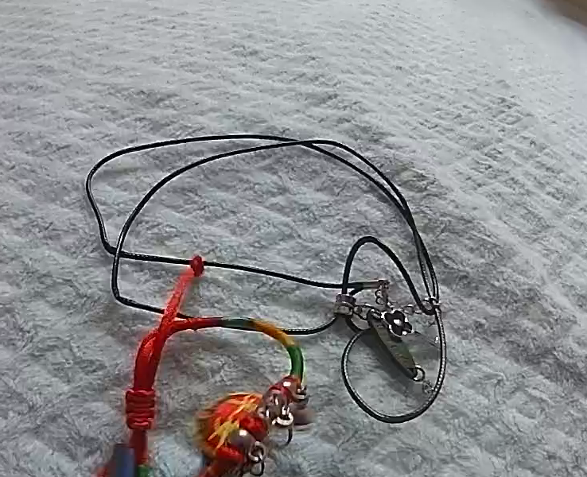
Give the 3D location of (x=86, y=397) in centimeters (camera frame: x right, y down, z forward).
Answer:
(-5.4, 4.1, 11.4)

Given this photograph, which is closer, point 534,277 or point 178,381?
point 178,381

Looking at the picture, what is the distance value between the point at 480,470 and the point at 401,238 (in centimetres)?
8.7

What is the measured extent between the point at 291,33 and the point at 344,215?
172mm

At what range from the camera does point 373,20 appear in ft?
1.190

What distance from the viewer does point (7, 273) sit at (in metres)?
0.134

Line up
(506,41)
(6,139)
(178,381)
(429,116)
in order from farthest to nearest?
(506,41) → (429,116) → (6,139) → (178,381)

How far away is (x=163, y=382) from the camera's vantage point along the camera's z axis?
123 mm

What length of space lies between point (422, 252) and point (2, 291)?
14.7 centimetres

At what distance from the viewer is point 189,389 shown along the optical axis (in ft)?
0.407

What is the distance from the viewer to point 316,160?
0.203 meters

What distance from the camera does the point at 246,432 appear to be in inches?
4.14

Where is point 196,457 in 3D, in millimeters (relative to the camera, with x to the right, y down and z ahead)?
(-23, 55, 112)

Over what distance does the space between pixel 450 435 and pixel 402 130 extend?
0.153 meters

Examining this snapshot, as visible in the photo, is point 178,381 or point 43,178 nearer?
point 178,381

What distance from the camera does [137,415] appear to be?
4.36 inches

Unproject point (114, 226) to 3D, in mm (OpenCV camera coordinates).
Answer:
(-59, -5, 157)

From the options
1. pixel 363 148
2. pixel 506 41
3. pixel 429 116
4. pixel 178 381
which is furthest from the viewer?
pixel 506 41

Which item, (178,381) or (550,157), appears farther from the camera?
(550,157)

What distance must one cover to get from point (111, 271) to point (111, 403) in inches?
1.77

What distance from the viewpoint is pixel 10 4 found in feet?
0.964

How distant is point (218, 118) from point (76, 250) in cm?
9.4

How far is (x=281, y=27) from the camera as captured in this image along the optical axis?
1.007 feet
